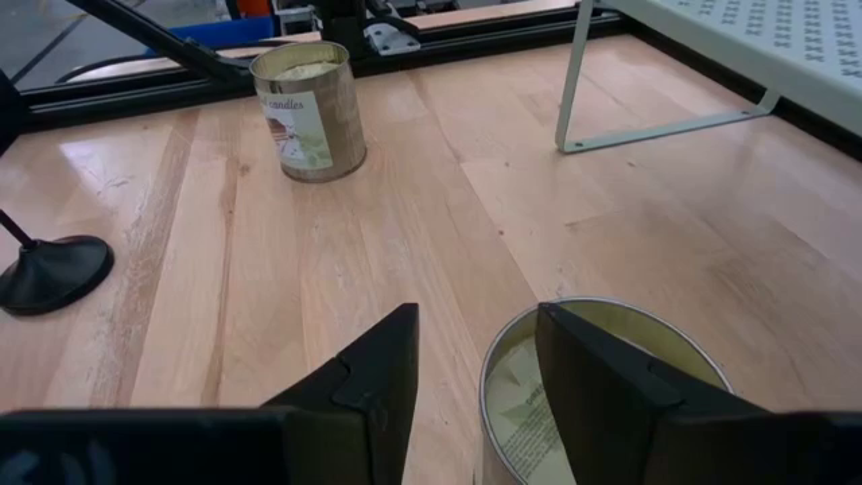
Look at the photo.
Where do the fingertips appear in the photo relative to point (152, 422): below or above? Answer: Above.
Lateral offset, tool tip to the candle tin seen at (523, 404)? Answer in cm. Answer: 2 cm right.
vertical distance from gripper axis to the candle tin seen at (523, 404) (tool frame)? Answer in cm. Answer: 4 cm down.
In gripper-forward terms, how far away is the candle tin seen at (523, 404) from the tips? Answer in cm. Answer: 2 cm.
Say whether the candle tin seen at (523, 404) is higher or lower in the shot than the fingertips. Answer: Lower.
